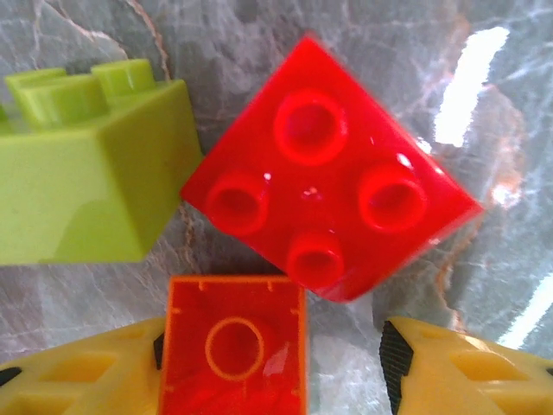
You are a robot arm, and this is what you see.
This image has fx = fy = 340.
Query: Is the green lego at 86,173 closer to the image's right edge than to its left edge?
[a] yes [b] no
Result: [b] no
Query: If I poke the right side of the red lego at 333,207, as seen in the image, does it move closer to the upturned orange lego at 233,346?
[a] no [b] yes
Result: [b] yes
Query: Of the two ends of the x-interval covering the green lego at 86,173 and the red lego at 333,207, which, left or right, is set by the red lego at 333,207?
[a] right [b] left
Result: [a] right
